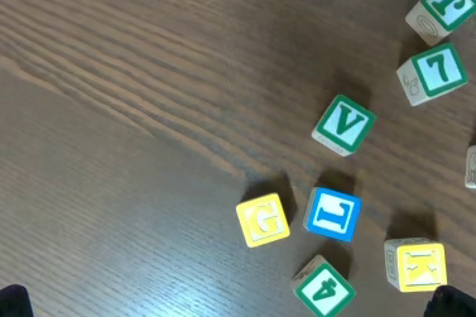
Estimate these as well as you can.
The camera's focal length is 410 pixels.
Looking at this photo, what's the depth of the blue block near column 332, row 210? 10.7 in
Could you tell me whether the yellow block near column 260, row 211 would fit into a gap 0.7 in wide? no
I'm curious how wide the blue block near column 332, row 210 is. 1.3 in
